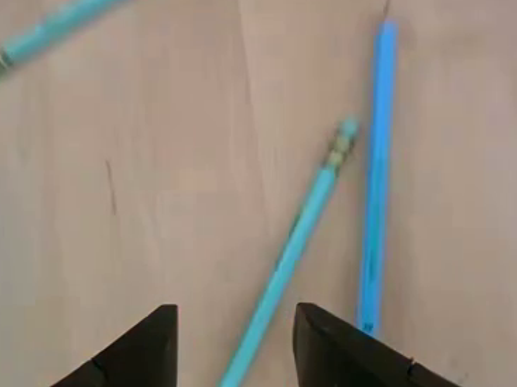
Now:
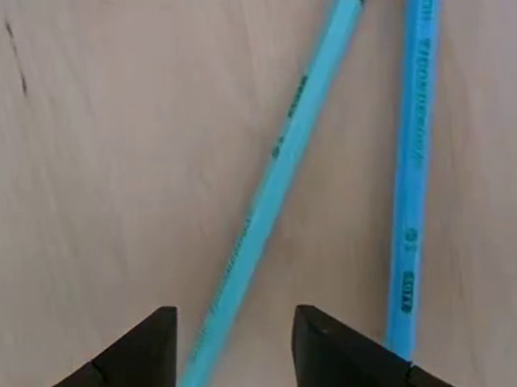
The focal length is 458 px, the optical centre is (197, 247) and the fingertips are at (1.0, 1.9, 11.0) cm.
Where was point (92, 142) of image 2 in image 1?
[156, 250]
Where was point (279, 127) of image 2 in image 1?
[281, 247]
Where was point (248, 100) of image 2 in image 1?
[260, 231]
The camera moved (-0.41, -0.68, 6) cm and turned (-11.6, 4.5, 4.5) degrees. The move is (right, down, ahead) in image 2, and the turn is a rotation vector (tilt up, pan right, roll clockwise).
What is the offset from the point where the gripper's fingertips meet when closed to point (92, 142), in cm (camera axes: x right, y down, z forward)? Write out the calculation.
Match in image 1: (156, 250)
Lens distortion: small
With the camera's turn undone = (156, 250) rotated by (11.6, -4.5, -4.5) degrees = (115, 160)
Parallax in x = 115 - 92 = 23 px
Pixels from centre = 115 - 197 = -82 px
Depth = (focal length * move right - pixels from centre * move ahead) / parallax = (458 * (-0.41) - (-82) * 6) / 23 = (-187.78 - (-492)) / 23 = 304.22 / 23 = 13.2 cm
Right of the camera = (x - centre x) * depth / focal length = (92 - 197) * 13.2 / 458 = -3.0 cm
Down from the camera = (y - centre y) * depth / focal length = (142 - 247) * 13.2 / 458 = -3.0 cm
From the fingertips = (right, down, depth) - fingertips = (-3.0, -3.0, 13.2) - (1.0, 1.9, 11.0) = (-4.0, -4.9, 2.2) cm
Between the fingers? no
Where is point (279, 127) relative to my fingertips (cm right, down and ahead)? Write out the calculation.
Match in image 1: (281, 247)
Lens distortion: small
With the camera's turn undone = (281, 247) rotated by (11.6, -4.5, -4.5) degrees = (242, 148)
Parallax in x = 242 - 279 = -37 px
Pixels from centre = 242 - 197 = 45 px
Depth = (focal length * move right - pixels from centre * move ahead) / parallax = (458 * (-0.41) - 45 * 6) / (-37) = (-187.78 - 270) / (-37) = -457.78 / (-37) = 12.4 cm
Right of the camera = (x - centre x) * depth / focal length = (279 - 197) * 12.4 / 458 = 2.2 cm
Down from the camera = (y - centre y) * depth / focal length = (127 - 247) * 12.4 / 458 = -3.2 cm
From the fingertips = (right, down, depth) - fingertips = (2.2, -3.2, 12.4) - (1.0, 1.9, 11.0) = (1.2, -5.1, 1.4) cm
Between the fingers? no
